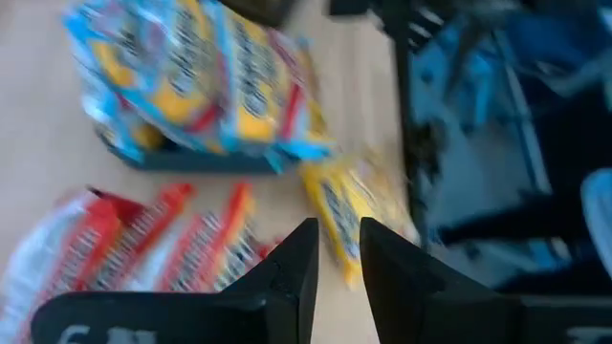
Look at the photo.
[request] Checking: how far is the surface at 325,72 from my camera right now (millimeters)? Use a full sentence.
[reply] The surface at 325,72 appears at a camera distance of 445 mm.
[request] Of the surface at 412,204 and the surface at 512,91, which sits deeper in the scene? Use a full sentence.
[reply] Measured from the camera, the farther of the surface at 412,204 and the surface at 512,91 is the surface at 512,91.
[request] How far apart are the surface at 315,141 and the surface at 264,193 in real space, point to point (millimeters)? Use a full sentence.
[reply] The Euclidean distance from the surface at 315,141 to the surface at 264,193 measures 96 mm.
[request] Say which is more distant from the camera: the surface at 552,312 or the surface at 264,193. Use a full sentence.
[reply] Of the surface at 552,312 and the surface at 264,193, the one farther from the camera is the surface at 264,193.
